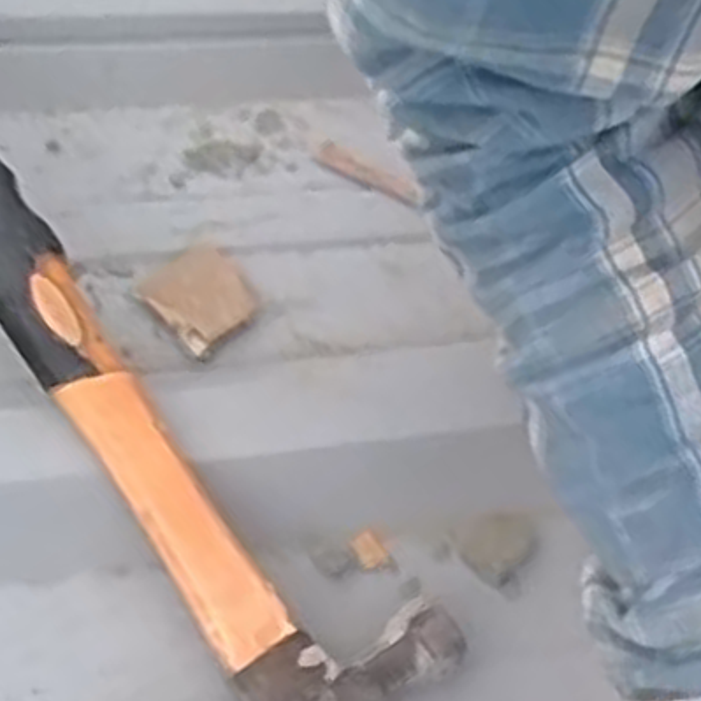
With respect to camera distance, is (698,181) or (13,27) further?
(13,27)

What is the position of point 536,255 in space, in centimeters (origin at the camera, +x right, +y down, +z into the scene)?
(5.0, -2.6, 33.6)

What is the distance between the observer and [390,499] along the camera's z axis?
19.10 inches

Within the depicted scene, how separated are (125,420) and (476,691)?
161mm

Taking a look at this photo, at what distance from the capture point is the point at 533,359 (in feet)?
1.14

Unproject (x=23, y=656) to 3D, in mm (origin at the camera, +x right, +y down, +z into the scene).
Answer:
(-113, 106, 445)

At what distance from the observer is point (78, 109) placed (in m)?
0.57

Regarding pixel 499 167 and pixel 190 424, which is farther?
pixel 190 424

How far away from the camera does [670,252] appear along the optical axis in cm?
33.0

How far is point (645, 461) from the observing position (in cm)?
32.8

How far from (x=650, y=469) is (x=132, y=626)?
0.707ft

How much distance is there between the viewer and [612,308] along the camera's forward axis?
33.5 centimetres

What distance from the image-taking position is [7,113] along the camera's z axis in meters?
0.56

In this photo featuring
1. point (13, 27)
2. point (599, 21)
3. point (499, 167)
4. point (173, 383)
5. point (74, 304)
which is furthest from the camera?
point (13, 27)

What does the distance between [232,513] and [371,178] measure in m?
0.18

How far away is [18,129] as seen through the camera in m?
0.56

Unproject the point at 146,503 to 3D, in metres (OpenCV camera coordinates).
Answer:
(-0.070, 0.053, 0.438)

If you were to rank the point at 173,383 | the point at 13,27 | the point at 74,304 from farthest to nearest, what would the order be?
the point at 13,27 > the point at 173,383 > the point at 74,304

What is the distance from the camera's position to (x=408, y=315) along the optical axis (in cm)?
53.6

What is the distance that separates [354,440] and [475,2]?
24.3 cm

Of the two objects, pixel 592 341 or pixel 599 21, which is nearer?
pixel 599 21

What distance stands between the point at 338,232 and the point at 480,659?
0.643 feet

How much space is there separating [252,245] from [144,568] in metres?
0.15
